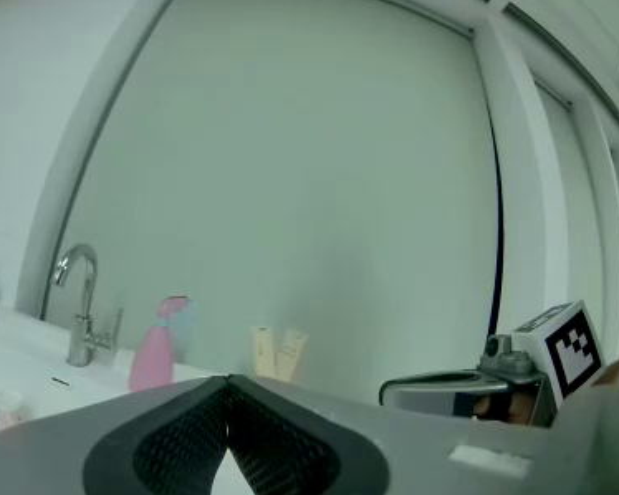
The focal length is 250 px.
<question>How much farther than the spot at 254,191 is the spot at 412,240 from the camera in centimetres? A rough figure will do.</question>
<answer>The difference in camera distance, the spot at 412,240 minus the spot at 254,191, is 14 cm.</answer>
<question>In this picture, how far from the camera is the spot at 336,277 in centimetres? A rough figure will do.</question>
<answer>The depth of the spot at 336,277 is 76 cm.</answer>
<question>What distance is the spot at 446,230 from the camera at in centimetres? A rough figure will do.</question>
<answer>The photo places the spot at 446,230 at a depth of 91 cm.</answer>
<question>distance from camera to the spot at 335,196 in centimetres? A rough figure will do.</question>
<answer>The camera sees the spot at 335,196 at a depth of 79 cm.</answer>
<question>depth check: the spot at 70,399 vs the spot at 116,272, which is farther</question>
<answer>Between the spot at 70,399 and the spot at 116,272, the greater distance from the camera belongs to the spot at 116,272.</answer>
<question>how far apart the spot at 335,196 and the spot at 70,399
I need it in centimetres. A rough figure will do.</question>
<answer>As the crow flies, the spot at 335,196 to the spot at 70,399 is 86 cm.</answer>
